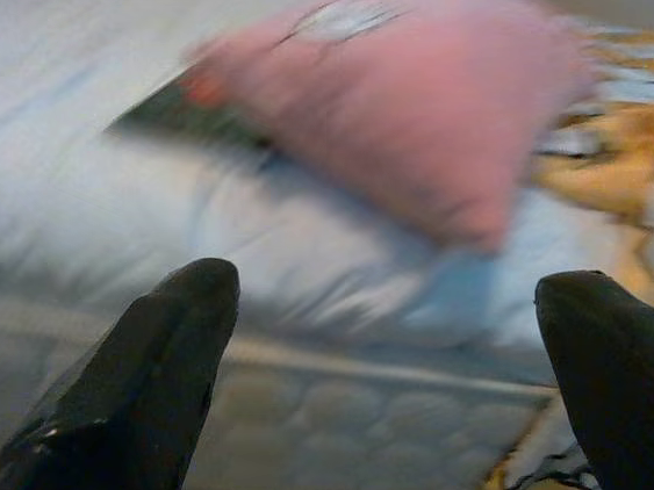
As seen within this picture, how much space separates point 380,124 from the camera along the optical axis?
1.043ft

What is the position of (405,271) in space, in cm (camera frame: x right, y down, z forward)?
(6.1, 2.1, 36.6)

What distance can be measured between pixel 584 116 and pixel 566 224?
0.745ft

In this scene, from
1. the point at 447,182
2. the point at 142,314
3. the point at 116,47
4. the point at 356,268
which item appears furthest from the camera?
the point at 116,47

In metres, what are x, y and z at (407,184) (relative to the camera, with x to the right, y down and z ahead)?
(0.054, -0.041, 0.319)

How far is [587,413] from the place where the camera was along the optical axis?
80mm

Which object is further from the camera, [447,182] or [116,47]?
[116,47]

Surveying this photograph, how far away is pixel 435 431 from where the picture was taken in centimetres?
41.9

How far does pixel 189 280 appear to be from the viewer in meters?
0.09

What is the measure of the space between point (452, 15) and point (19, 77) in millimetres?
400

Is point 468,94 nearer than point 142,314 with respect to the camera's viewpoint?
No

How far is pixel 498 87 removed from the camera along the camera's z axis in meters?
0.34

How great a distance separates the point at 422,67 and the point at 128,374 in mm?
306

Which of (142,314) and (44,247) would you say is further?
(44,247)

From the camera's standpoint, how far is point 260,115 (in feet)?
1.24

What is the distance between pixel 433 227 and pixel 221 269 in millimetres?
250

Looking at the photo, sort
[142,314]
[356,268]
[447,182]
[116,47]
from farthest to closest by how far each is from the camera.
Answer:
[116,47] > [356,268] > [447,182] > [142,314]

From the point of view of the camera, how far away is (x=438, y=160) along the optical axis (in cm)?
30.4

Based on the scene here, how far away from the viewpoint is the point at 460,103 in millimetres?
312

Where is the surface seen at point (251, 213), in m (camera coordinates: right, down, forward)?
(-0.059, -0.025, 0.379)

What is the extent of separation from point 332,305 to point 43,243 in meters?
0.22

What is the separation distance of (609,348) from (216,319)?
0.07 metres

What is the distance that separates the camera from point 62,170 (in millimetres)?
378
